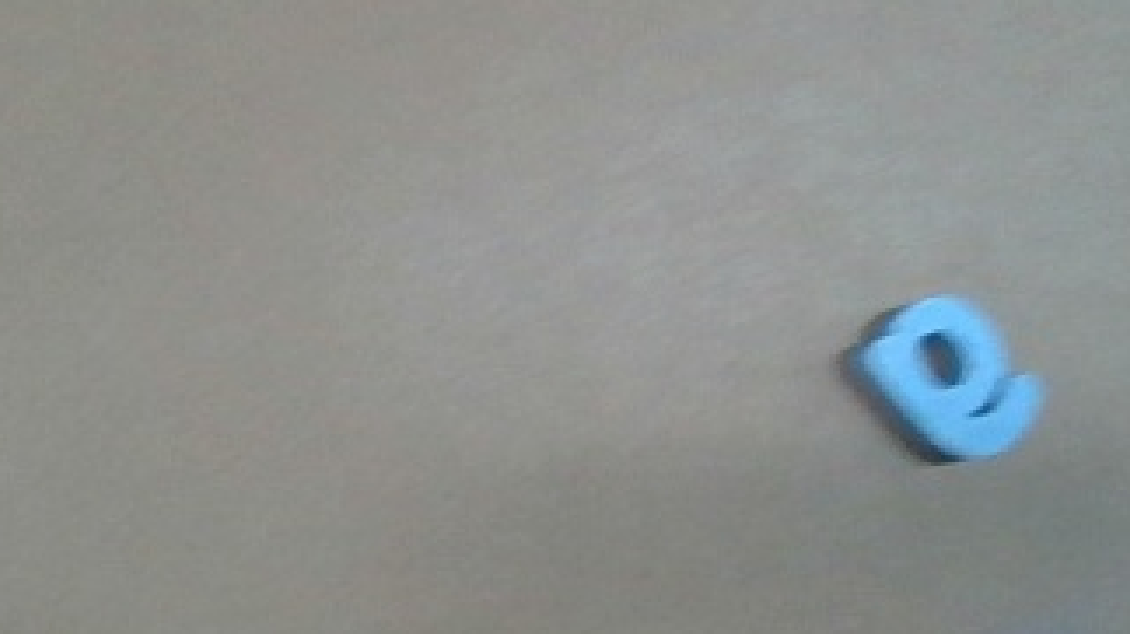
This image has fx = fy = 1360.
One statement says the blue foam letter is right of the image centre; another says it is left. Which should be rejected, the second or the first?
the second
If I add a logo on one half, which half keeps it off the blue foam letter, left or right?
left
